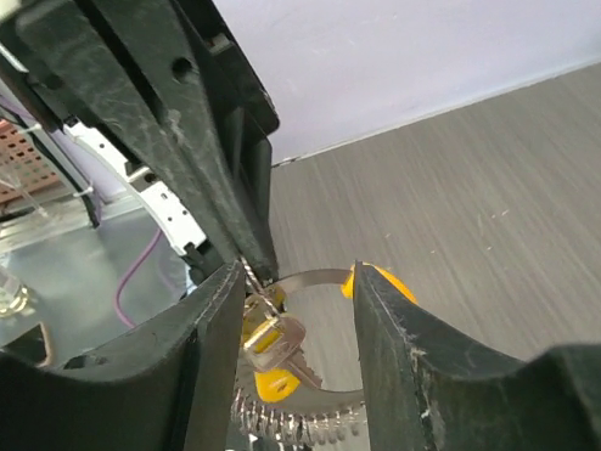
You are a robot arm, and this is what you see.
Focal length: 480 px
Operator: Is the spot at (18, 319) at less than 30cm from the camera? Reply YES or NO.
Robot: NO.
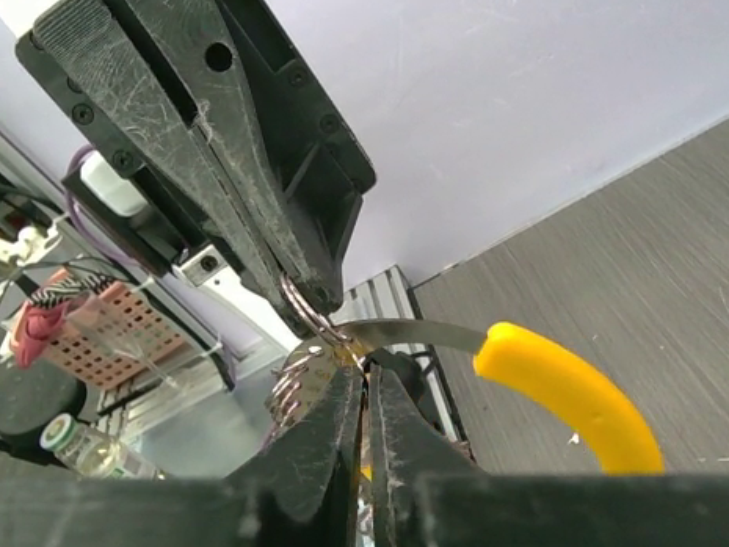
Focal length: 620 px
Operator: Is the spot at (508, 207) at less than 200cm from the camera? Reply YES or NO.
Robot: YES.
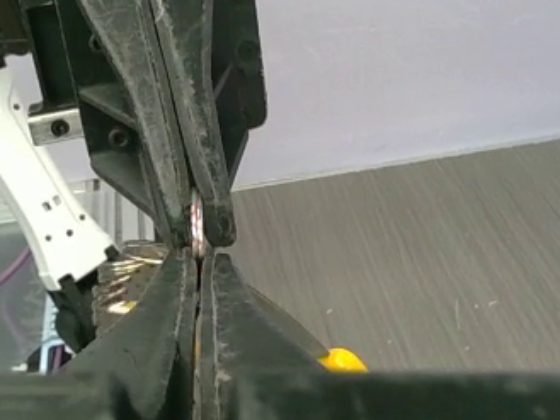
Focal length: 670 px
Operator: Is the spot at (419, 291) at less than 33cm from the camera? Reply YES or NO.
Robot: NO.
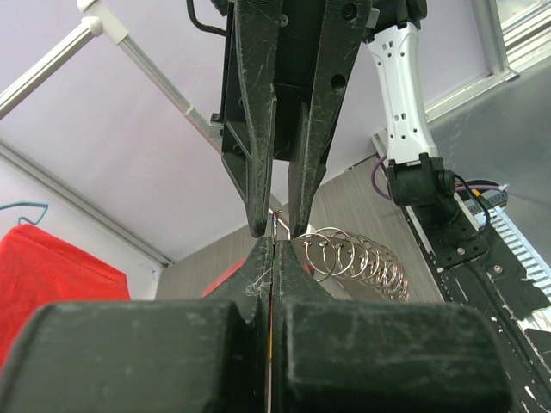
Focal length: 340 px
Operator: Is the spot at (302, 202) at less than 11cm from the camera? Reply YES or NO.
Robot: NO.
